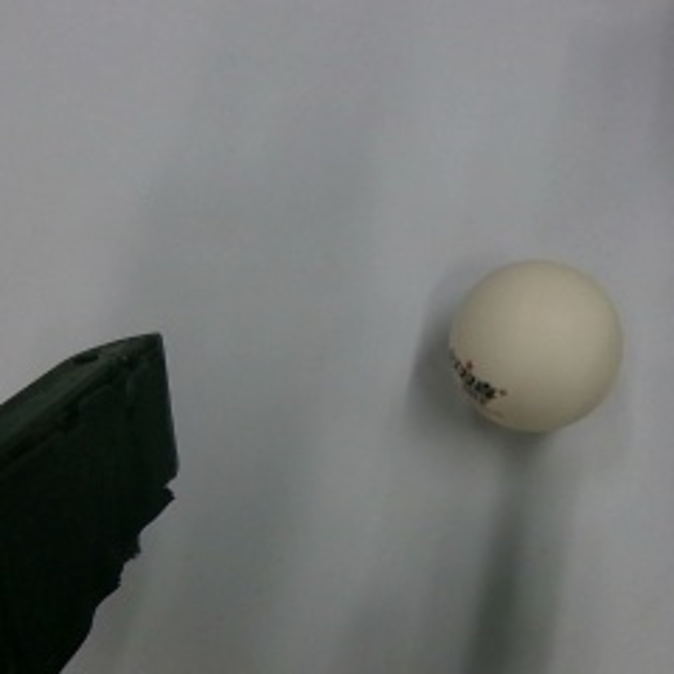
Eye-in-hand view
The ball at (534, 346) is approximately 3.8 centimetres in width.
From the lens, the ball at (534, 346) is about 12.7 centimetres away.
